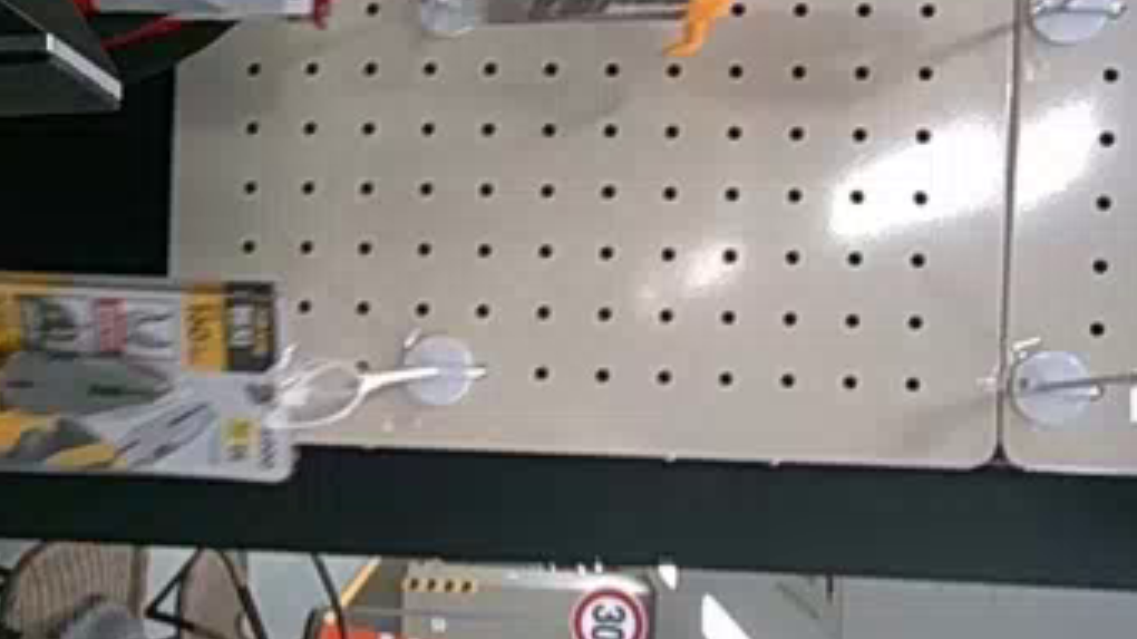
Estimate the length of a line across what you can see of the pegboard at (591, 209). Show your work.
True size ≈ 39.9 cm
Opposite edges: (174, 196), (1006, 223)
Apparent size = √((1006 - 174)² + (223 - 196)²) = 832 px
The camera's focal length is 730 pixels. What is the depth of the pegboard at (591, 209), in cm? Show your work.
Depth = focal length × true size / apparent size = 730 × 39.9 / 832 = 35.0 cm
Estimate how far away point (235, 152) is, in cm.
35.9
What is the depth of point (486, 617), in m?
4.687
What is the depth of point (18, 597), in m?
1.110
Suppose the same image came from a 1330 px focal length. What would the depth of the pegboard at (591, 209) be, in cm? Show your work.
Depth = focal length × true size / apparent size = 1330 × 39.9 / 832 = 63.8 cm
